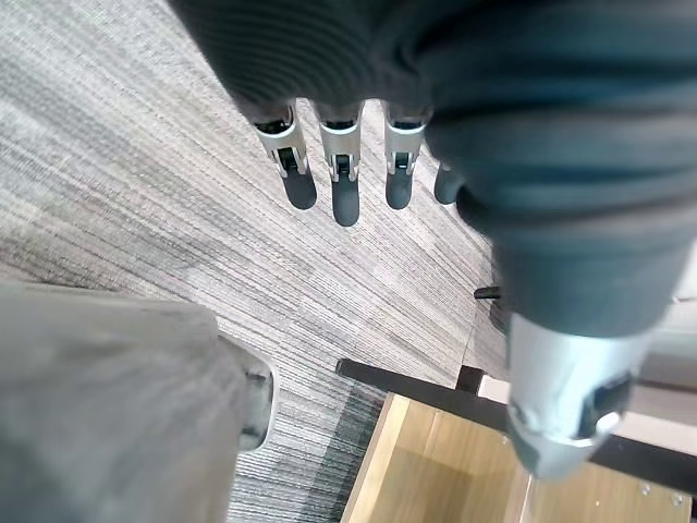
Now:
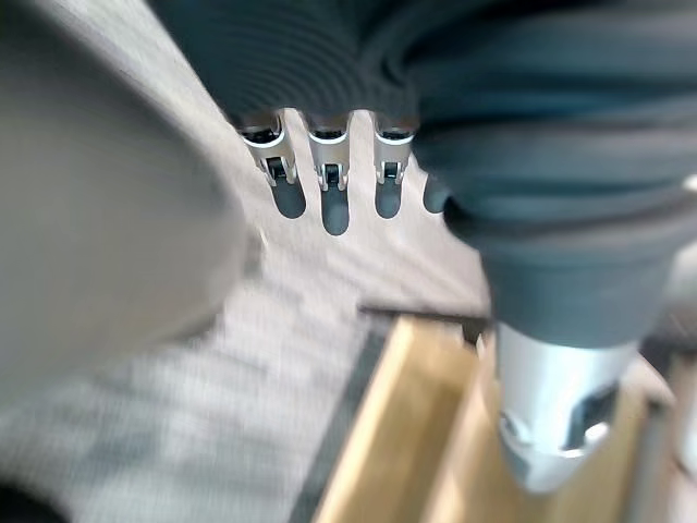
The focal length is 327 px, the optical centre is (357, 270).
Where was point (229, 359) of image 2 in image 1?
hidden
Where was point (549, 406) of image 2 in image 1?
on the gripper
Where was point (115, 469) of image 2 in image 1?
out of view
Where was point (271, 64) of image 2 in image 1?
on the gripper
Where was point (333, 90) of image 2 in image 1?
on the gripper
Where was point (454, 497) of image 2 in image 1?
out of view
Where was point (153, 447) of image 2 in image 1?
out of view
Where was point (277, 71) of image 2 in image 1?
on the gripper
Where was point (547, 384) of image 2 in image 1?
on the gripper
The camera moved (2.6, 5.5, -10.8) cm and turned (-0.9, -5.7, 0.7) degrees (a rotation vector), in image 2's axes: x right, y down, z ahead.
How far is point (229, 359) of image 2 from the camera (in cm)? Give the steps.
In image 1: hidden, so can't triangulate
Depth by eye: about 45.9 cm
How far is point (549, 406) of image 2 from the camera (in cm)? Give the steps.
In image 1: it moves with the camera, so can't triangulate
Depth by eye: about 6.4 cm
